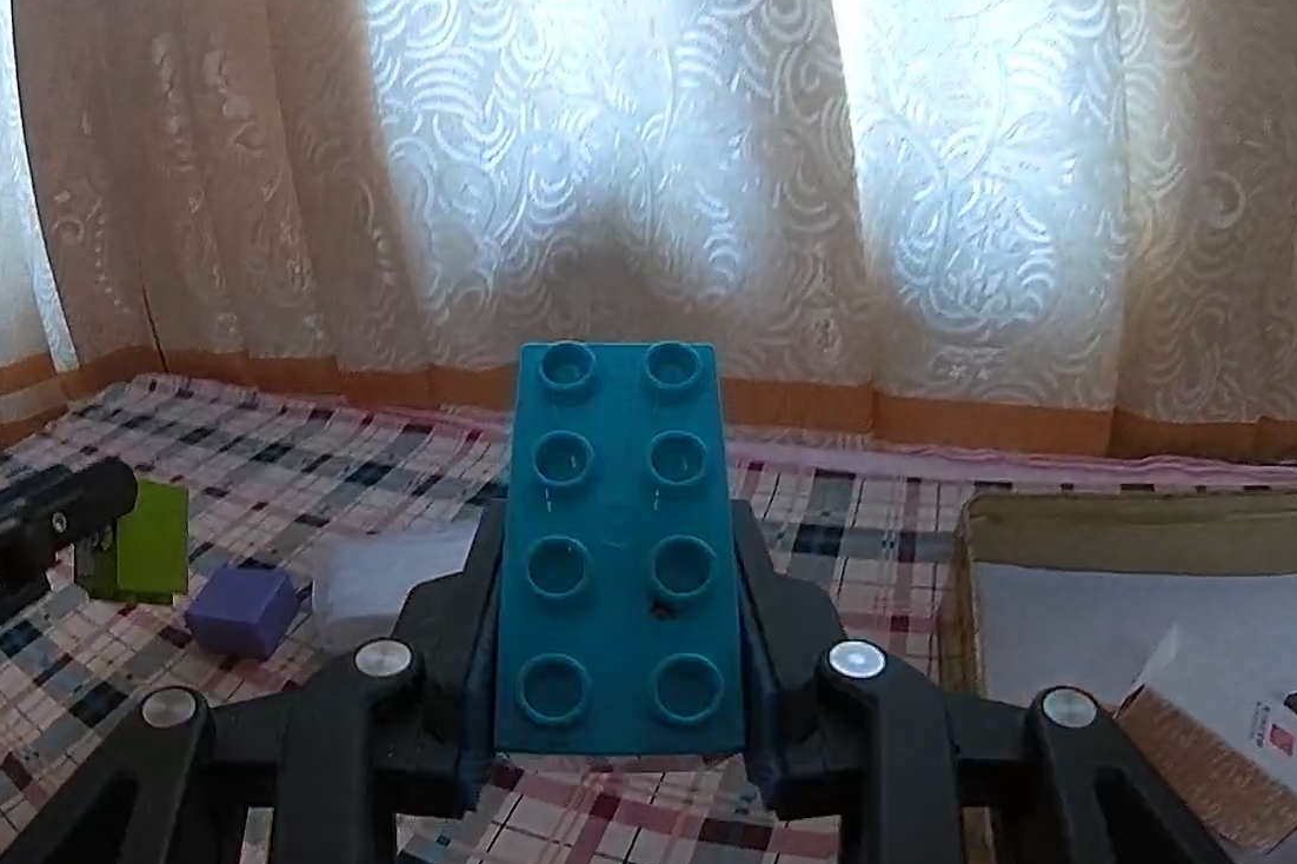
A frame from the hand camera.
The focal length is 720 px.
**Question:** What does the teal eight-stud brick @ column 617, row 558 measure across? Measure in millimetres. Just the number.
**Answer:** 31

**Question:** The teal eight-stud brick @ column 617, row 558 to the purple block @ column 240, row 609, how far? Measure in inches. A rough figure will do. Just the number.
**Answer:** 9

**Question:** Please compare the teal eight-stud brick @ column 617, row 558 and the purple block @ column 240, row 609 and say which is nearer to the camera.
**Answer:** teal eight-stud brick

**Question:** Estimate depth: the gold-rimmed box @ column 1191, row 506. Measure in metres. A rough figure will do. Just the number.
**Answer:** 0.22

